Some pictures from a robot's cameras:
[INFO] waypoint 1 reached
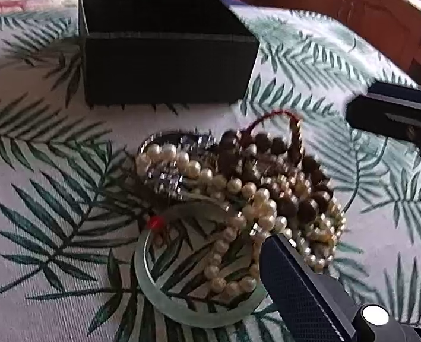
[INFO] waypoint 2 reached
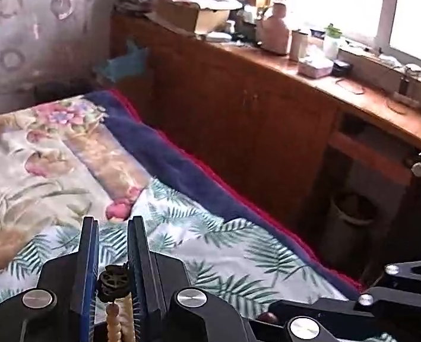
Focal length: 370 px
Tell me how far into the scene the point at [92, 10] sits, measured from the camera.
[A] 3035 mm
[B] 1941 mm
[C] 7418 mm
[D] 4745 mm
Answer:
[B] 1941 mm
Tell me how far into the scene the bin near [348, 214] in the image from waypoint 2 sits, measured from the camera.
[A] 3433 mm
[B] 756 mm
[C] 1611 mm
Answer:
[C] 1611 mm
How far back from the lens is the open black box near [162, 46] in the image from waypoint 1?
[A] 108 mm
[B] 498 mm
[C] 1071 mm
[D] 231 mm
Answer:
[D] 231 mm
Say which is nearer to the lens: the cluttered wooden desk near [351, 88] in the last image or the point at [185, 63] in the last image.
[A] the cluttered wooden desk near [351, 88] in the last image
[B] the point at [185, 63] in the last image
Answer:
[A] the cluttered wooden desk near [351, 88] in the last image
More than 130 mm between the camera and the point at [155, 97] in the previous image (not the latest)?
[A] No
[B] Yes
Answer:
[B] Yes
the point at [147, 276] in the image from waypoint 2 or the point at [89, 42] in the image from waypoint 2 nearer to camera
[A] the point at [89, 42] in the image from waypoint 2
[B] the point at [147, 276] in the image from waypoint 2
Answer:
[B] the point at [147, 276] in the image from waypoint 2
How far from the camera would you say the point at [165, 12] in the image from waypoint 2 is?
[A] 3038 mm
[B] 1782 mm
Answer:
[B] 1782 mm
